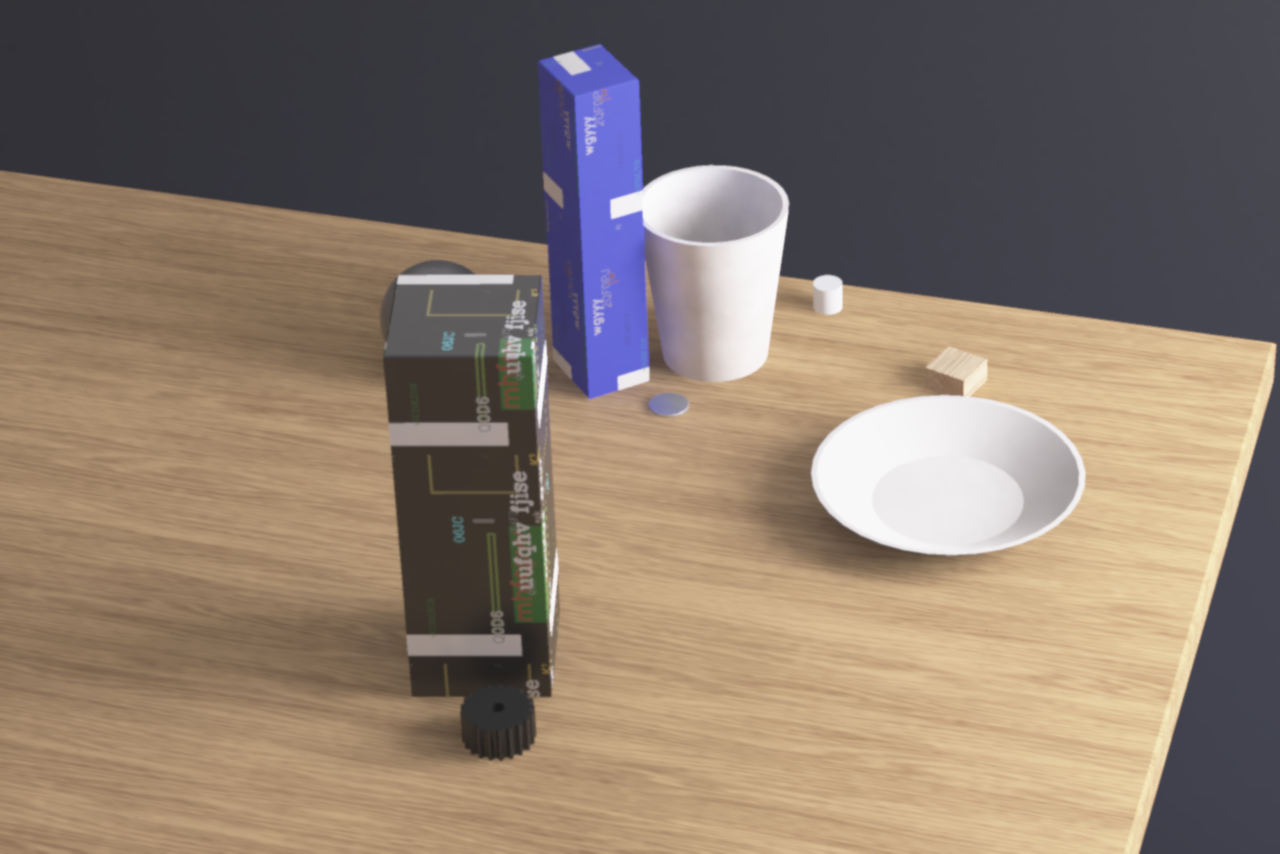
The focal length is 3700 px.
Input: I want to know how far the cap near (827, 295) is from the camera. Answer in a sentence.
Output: The cap near (827, 295) sits 7.1 ft from the camera.
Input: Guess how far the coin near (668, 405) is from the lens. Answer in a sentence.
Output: The coin near (668, 405) is at a depth of 6.8 ft.
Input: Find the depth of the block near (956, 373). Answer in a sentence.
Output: The block near (956, 373) lies at roughly 6.8 ft from the camera.
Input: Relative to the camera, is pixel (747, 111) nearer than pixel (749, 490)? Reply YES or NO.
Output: NO
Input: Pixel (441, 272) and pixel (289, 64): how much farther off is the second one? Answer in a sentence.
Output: Compared with pixel (441, 272), pixel (289, 64) is farther from the lens by 1.8 ft.
